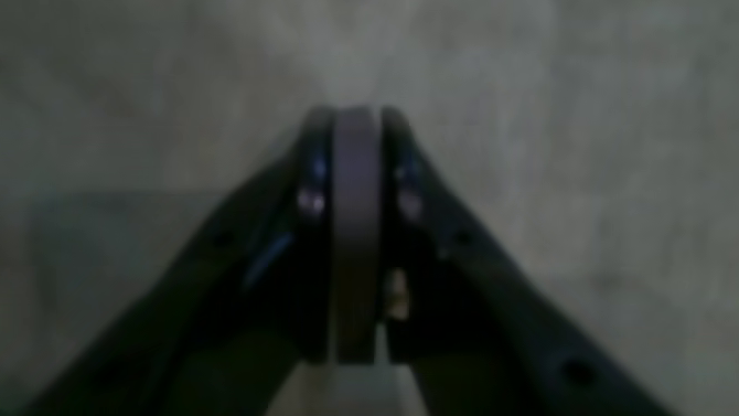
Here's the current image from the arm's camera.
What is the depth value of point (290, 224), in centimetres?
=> ~8.9 cm
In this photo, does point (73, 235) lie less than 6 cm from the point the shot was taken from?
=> no
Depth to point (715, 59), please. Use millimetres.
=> ~127 mm
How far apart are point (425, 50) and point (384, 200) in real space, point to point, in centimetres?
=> ~4.8 cm
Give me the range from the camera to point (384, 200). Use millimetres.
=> ~99 mm
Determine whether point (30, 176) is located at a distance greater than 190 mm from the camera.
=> no
